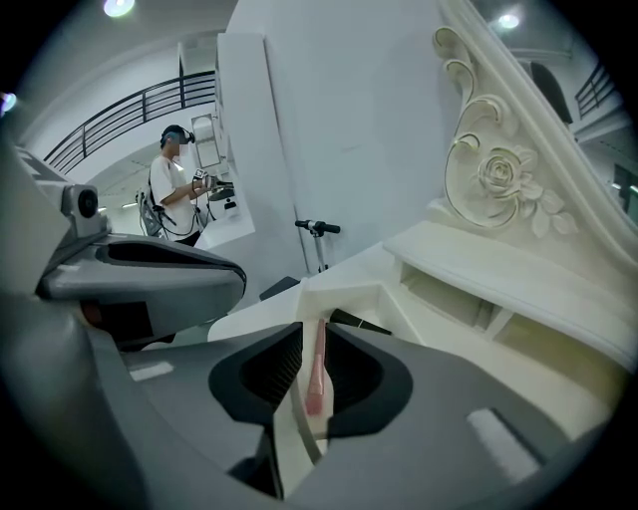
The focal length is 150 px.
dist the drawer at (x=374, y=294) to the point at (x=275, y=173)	75 cm
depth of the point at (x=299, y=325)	10 cm
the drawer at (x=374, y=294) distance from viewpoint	18 cm
